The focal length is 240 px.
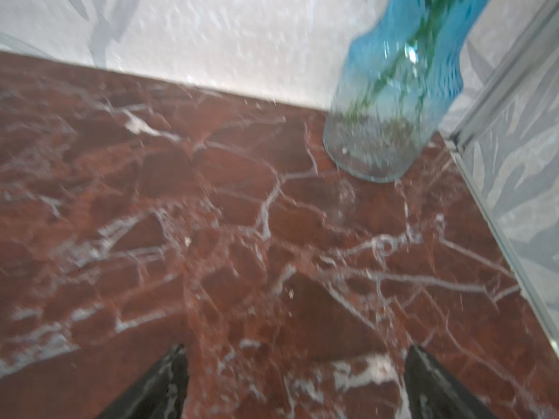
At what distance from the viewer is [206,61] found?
0.386 metres

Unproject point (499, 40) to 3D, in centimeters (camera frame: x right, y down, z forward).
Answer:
(31.7, -22.6, 33.7)

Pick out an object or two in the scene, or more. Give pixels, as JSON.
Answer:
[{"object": "blue glass vase", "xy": [387, 107]}]

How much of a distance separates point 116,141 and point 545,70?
0.557 meters

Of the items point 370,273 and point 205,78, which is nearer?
point 370,273

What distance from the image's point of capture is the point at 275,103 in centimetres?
37.7

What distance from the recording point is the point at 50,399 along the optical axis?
0.156m

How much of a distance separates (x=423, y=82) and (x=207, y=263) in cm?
24.8

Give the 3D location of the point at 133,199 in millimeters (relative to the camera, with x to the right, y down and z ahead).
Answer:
(-140, -9, 246)

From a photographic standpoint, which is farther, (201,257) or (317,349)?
(201,257)

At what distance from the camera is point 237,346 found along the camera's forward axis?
0.603 feet

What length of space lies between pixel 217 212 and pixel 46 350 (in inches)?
5.83

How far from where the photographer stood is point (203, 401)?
163mm

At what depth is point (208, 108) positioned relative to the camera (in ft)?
1.132

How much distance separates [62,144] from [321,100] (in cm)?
34.9

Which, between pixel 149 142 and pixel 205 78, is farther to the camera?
pixel 205 78

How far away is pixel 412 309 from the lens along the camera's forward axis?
0.711ft

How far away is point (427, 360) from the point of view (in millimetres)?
77
